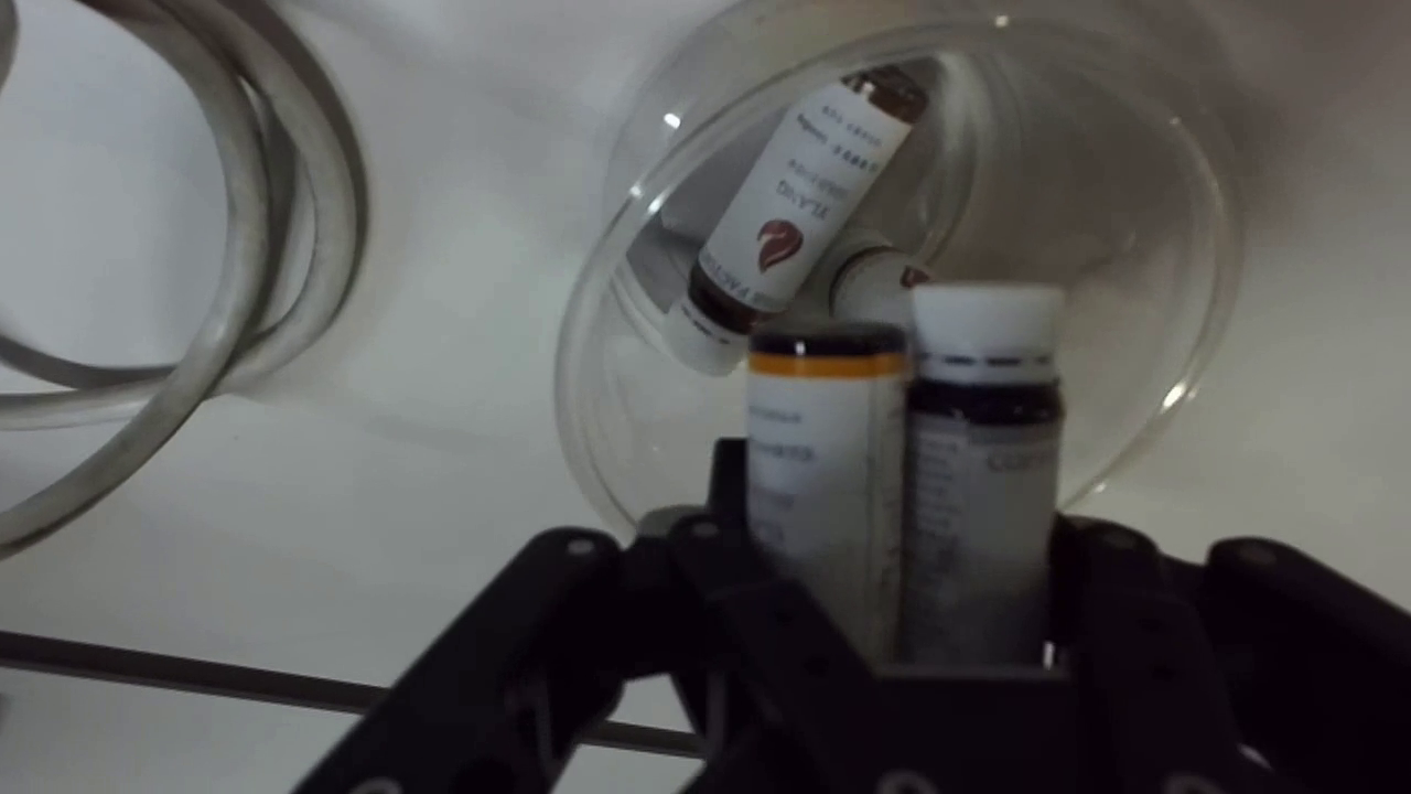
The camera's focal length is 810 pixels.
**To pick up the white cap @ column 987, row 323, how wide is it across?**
21 mm

